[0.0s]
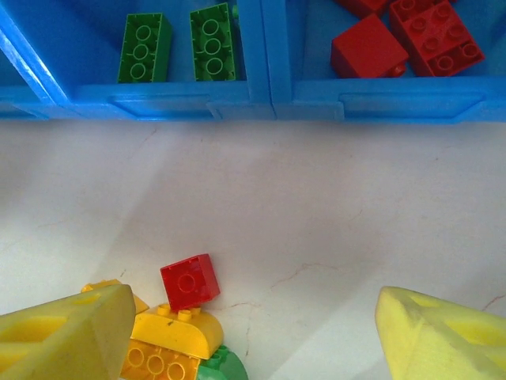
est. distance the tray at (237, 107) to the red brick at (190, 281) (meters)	0.12
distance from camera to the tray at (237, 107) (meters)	0.19
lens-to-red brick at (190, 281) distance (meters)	0.22
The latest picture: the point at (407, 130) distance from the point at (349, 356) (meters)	0.16
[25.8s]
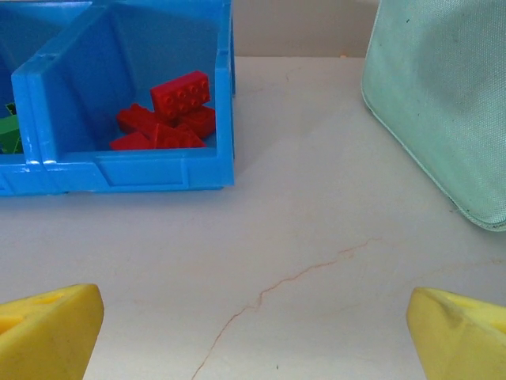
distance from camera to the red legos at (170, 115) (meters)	0.33
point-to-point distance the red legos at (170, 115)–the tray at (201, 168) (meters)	0.10
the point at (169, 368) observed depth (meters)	0.19
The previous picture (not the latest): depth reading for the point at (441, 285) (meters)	0.20
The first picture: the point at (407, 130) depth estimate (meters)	0.22
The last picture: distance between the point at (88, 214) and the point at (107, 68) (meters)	0.17
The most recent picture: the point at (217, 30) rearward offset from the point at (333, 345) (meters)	0.18
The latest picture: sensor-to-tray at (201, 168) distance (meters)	0.26
